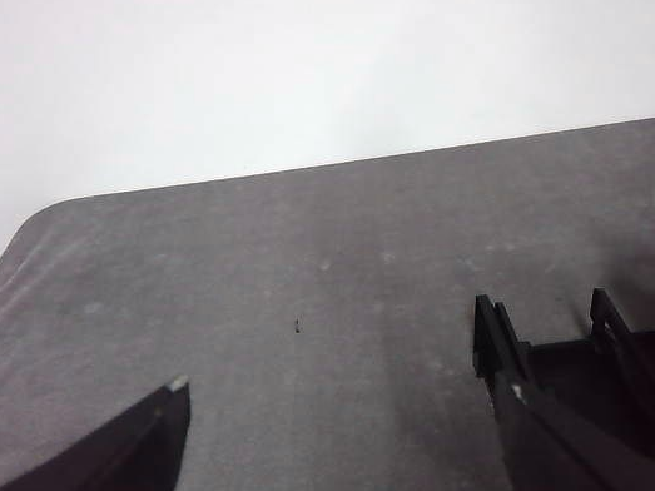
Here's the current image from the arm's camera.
**Question:** Judging by depth only, is the point at (138,93) nearer to the viewer than the point at (536,264)?
**Answer:** No.

**Question:** Compared with the point at (507,383), is the point at (461,293) closer to the camera?
**Answer:** No.

**Question:** What's the camera's distance to the point at (428,15)? Roughly is fine. Don't use digits.
**Answer:** Twenty-five inches.

**Question:** What's the range from the camera to the point at (234,251)? Roughly is fine. Don't use digits.
**Answer:** Twenty-four inches.

**Question:** If I'm looking through this camera, how far away is the point at (628,338)? Roughly is fine. Don't use digits.
**Answer:** Fourteen inches.

**Question:** In three-dimensional space, how far apart are the point at (428,15) and the point at (234,251)? Roughly is fine. Don't use digits.
**Answer:** Thirteen inches.

**Question:** Judging from the image, how far is the point at (536,264) from the point at (138,93)? Roughly is fine. Don't use digits.
**Answer:** Nineteen inches.

